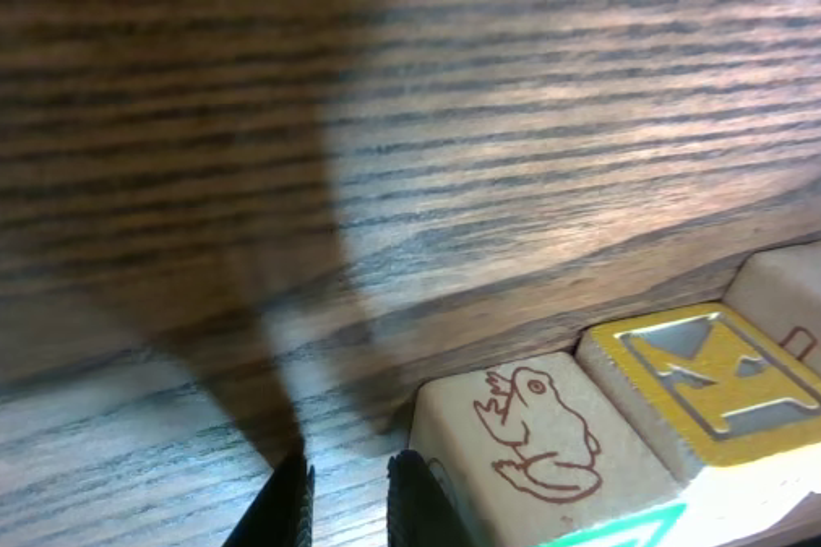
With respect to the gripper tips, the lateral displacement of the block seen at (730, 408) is 60 millimeters to the right.
